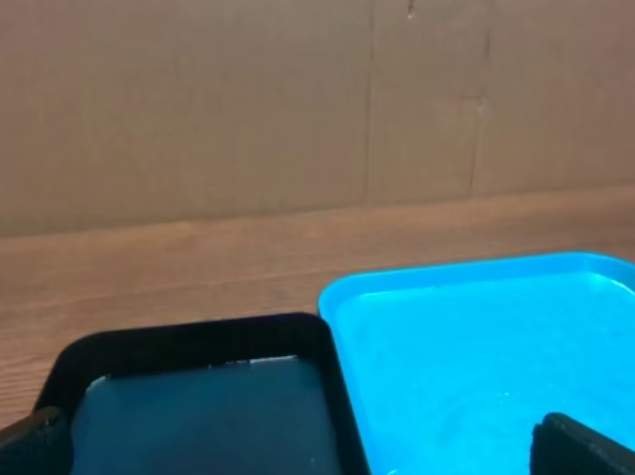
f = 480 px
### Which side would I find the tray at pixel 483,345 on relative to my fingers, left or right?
Right, as far as I can tell.

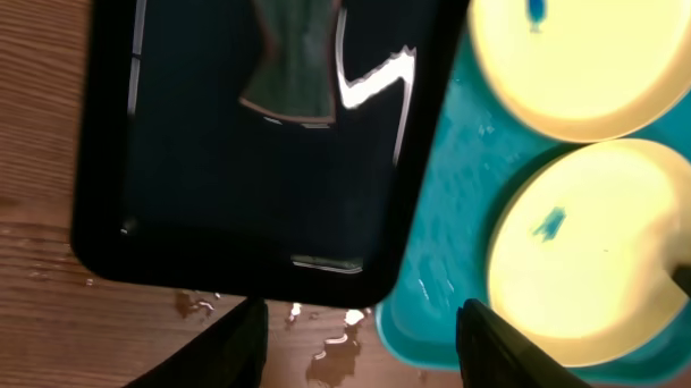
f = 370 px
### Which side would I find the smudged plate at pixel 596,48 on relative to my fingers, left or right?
Right, as far as I can tell.

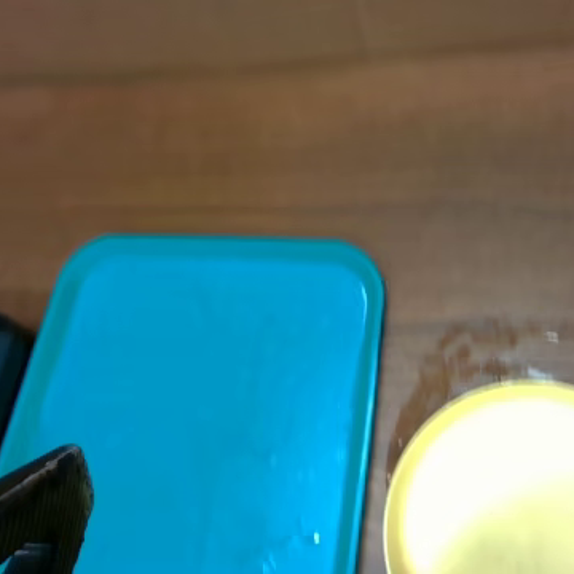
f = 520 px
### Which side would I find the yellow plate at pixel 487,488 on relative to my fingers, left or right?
Right, as far as I can tell.

